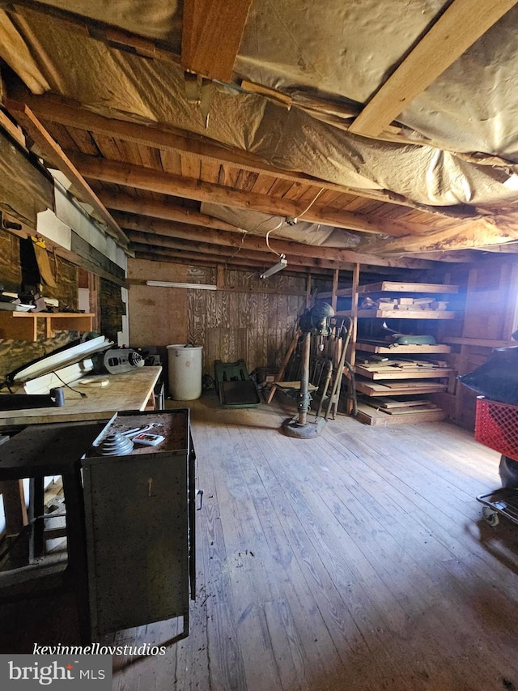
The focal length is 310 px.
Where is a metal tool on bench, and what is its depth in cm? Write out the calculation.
Location: (117, 360)
Edges: (94, 363), (143, 358)
Size in the image = sqrt((143 - 94)^2 + (363 - 358)^2) = 49 px
Actual size ≈ 46.3 cm
Distance from the camera = focal length * actual size / size in the image = 310 * 46.3 / 49 = 292.9 cm
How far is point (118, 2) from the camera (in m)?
1.233
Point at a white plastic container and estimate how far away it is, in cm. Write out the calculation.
Location: (184, 372)
Edges: (184, 345), (185, 400)
Size in the image = sqrt((185 - 184)^2 + (400 - 345)^2) = 55 px
Actual size ≈ 79.5 cm
Distance from the camera = focal length * actual size / size in the image = 310 * 79.5 / 55 = 448.1 cm
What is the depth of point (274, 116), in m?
1.684
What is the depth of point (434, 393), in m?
4.414
